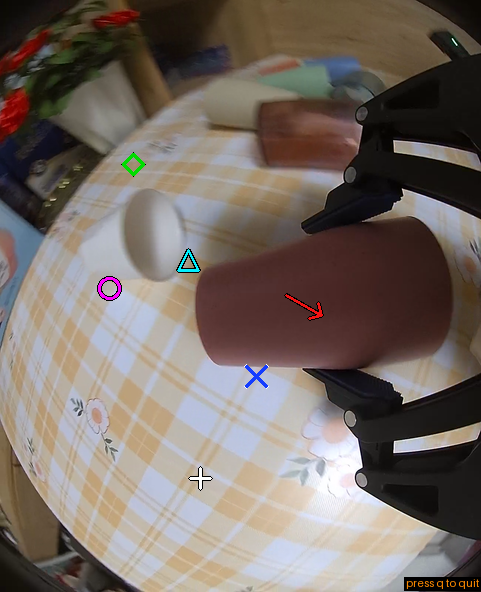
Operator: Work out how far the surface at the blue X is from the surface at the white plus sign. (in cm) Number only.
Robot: 8.2
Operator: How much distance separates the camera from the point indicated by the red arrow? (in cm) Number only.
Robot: 7.9
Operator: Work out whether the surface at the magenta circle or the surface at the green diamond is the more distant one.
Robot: surface at the green diamond
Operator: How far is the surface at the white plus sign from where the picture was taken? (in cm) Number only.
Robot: 11.1
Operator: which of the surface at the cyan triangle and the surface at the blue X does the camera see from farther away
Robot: surface at the cyan triangle
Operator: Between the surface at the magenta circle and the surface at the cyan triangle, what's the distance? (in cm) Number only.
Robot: 8.2
